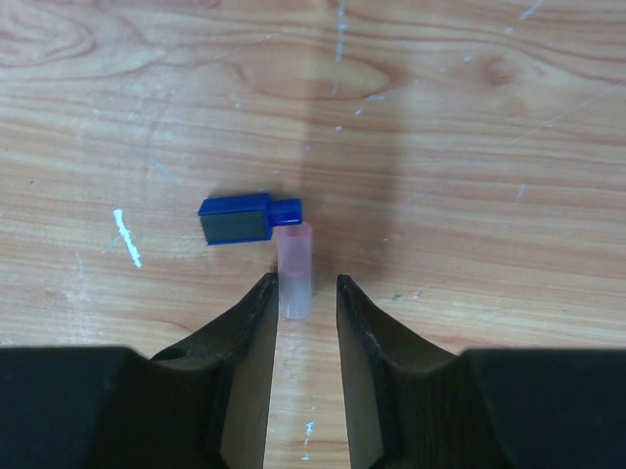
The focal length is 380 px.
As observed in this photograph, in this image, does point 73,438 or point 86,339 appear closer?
point 73,438

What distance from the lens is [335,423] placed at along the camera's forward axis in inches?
8.17

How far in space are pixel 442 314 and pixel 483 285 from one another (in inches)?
0.83

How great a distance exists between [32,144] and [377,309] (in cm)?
12.1

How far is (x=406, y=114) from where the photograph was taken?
0.383 feet

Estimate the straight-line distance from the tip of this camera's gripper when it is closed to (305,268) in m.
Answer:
0.008

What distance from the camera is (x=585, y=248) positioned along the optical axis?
143 mm

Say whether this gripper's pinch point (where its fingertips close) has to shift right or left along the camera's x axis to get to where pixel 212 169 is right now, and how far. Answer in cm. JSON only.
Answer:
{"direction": "left", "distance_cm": 2.6}

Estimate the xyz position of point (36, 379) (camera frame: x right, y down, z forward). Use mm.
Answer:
(-23, 12, 32)

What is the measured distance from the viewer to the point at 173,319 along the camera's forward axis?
0.165m

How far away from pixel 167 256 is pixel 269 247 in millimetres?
40

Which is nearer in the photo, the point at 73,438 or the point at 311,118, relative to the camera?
the point at 73,438

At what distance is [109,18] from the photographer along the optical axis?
0.103m

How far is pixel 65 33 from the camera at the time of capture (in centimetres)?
10.5

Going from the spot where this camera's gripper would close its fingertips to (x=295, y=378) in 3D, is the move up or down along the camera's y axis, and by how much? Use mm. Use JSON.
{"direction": "down", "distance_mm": 53}

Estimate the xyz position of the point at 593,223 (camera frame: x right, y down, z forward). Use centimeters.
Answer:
(10.3, -0.3, 13.7)

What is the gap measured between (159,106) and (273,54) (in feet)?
0.127

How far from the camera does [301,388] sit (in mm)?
191

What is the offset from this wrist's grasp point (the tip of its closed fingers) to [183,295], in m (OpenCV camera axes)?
(-0.046, 0.007, 0.008)

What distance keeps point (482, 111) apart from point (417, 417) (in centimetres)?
9.7

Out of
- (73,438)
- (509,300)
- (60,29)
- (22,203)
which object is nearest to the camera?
(73,438)

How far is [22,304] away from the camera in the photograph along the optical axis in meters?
0.161

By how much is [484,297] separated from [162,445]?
0.148m

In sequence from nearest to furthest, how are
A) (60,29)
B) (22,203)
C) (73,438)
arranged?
(73,438)
(60,29)
(22,203)

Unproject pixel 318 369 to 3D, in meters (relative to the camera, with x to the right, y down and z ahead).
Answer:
(0.004, 0.066, 0.183)

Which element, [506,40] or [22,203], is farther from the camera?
[22,203]

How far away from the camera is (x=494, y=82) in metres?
0.111
